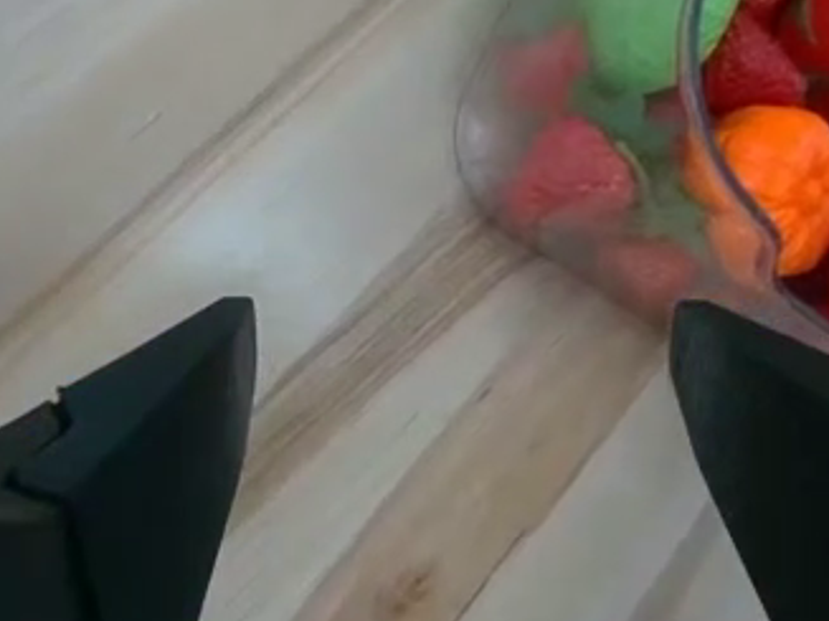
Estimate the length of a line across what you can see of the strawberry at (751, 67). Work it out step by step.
Real size ~ 2.7 cm
Opposite edges: (746, 13), (756, 104)
Apparent size = sqrt((756 - 746)**2 + (104 - 13)**2) = 92 px
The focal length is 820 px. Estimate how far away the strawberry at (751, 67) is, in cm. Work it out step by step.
Distance from the camera = focal length * real size / apparent size = 820 * 2.7 / 92 = 24.1 cm
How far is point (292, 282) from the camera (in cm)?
21.4
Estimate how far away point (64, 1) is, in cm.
19.6
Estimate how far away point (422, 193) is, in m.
0.230
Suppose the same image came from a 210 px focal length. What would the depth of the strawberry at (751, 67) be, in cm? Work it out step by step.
Distance from the camera = focal length * real size / apparent size = 210 * 2.7 / 92 = 6.2 cm
